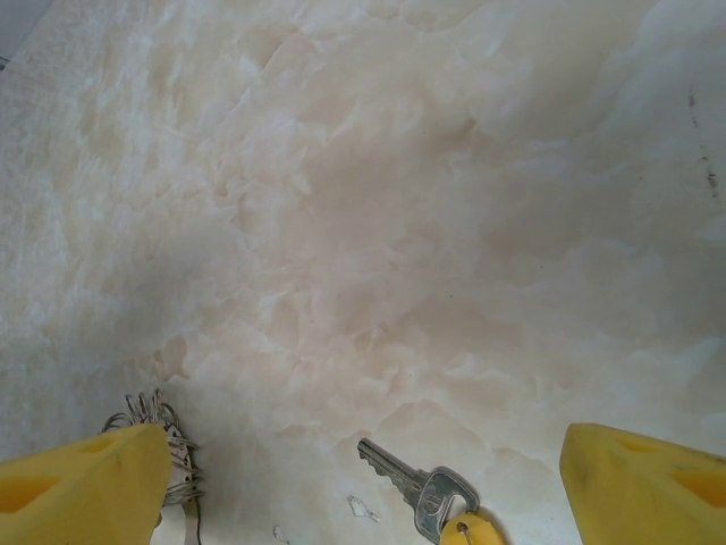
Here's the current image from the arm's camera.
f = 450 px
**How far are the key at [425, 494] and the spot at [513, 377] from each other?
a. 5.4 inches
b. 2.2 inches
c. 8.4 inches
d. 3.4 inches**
b

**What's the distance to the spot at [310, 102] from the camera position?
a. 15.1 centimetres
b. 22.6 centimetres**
b

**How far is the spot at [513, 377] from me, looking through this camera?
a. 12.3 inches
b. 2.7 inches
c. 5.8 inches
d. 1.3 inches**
c

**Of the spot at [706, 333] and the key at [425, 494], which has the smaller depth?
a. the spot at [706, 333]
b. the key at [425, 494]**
a

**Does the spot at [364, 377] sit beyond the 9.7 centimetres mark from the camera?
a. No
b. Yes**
b

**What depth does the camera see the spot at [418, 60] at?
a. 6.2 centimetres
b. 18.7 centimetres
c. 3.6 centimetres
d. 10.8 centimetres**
b

